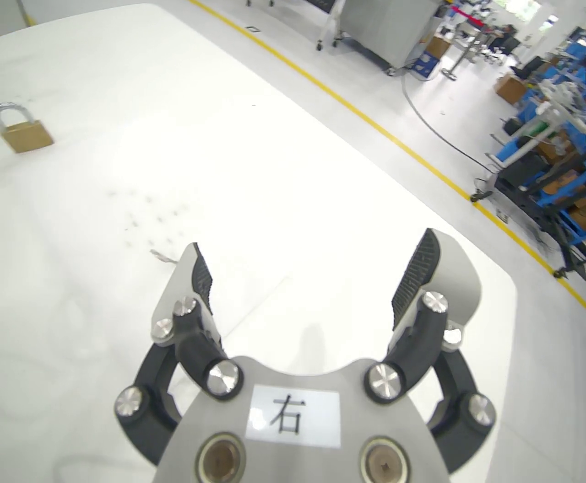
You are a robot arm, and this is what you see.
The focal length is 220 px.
Farther one, the point at (452,315) or the key located at (160,257)? Use a full sentence.
Answer: Measured from the camera, the farther of the point at (452,315) and the key located at (160,257) is the key located at (160,257).
Estimate the camera's range to the point at (382,113). Use a full sentence.
Answer: The distance between the lens and the point at (382,113) is 2.10 metres.
Measure how far the key located at (160,257) and the point at (418,49) are from each other. Use a full sentence.
Answer: Measured point to point, the key located at (160,257) and the point at (418,49) are 3.83 metres apart.
The point at (513,171) and the point at (502,27): which is further from the camera? Use a full sentence.
Answer: Comparing the point at (513,171) with the point at (502,27), the object at greater depth is the point at (502,27).
Determine whether the point at (76,296) is positioned at a distance of less than 0.3 metres from the camera. True or false?
Answer: true
